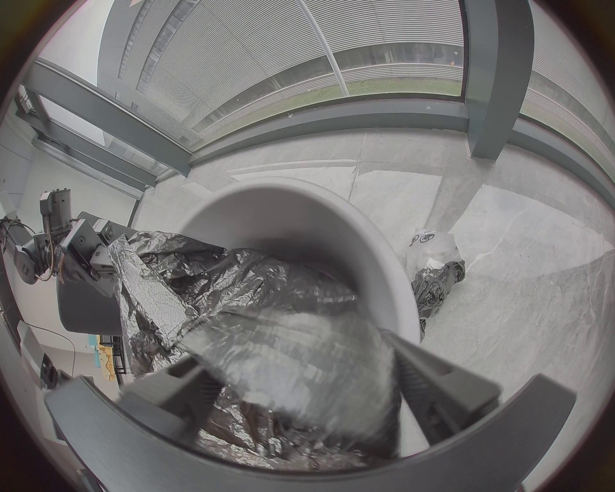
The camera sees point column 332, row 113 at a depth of 39 centimeters.
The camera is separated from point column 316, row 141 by 45 centimeters.
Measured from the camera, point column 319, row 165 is 42 centimeters away.
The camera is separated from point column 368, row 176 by 34 centimeters.
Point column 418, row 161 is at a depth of 29 centimeters.
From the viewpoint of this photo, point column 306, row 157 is 45 centimeters away.
